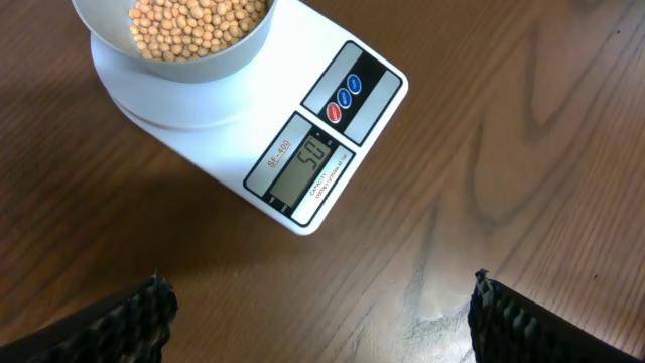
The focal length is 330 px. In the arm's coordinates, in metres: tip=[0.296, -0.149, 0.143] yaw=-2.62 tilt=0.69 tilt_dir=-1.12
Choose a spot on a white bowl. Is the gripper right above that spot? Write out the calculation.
White bowl: at (106, 19)
Spot straight below the gripper: (311, 274)
Gap right in the picture ≈ -0.125 m
Gap up in the picture ≈ 0.144 m
Picture right, in the arm's axes = (cos(yaw), sin(yaw)) = (cos(-2.62), sin(-2.62)) = (-0.867, -0.498)
Picture up, in the arm's axes = (-sin(yaw), cos(yaw)) = (0.498, -0.867)
Move = gap right · picture right + gap up · picture up = -0.125 · (-0.867, -0.498) + 0.144 · (0.498, -0.867) = (0.180, -0.063) m
Goal = tip + move = (0.296, -0.149) + (0.180, -0.063) = (0.476, -0.212) m
Length of the move = √(0.180² + (-0.063)²) = 0.191 m
Lined up (within 0.02 m)? 0.191 ≥ 0.02, so no
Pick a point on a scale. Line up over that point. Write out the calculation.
Scale: at (276, 126)
Spot straight below the gripper: (311, 274)
Gap right in the picture ≈ -0.028 m
Gap up in the picture ≈ 0.104 m
Picture right, in the arm's axes = (cos(yaw), sin(yaw)) = (cos(-2.62), sin(-2.62)) = (-0.867, -0.498)
Picture up, in the arm's axes = (-sin(yaw), cos(yaw)) = (0.498, -0.867)
Move = gap right · picture right + gap up · picture up = -0.028 · (-0.867, -0.498) + 0.104 · (0.498, -0.867) = (0.076, -0.076) m
Goal = tip + move = (0.296, -0.149) + (0.076, -0.076) = (0.372, -0.225) m
Length of the move = √(0.076² + (-0.076)²) = 0.107 m
Already lined up (within 0.02 m)? 0.107 ≥ 0.02, so no
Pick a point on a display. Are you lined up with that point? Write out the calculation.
Display: at (307, 161)
Spot straight below the gripper: (311, 274)
Gap right in the picture ≈ -0.004 m
Gap up in the picture ≈ 0.079 m
Picture right, in the arm's axes = (cos(yaw), sin(yaw)) = (cos(-2.62), sin(-2.62)) = (-0.867, -0.498)
Picture up, in the arm's axes = (-sin(yaw), cos(yaw)) = (0.498, -0.867)
Move = gap right · picture right + gap up · picture up = -0.004 · (-0.867, -0.498) + 0.079 · (0.498, -0.867) = (0.043, -0.067) m
Goal = tip + move = (0.296, -0.149) + (0.043, -0.067) = (0.339, -0.216) m
Length of the move = √(0.043² + (-0.067)²) = 0.080 m
Lined up (within 0.02 m)? 0.080 ≥ 0.02, so no
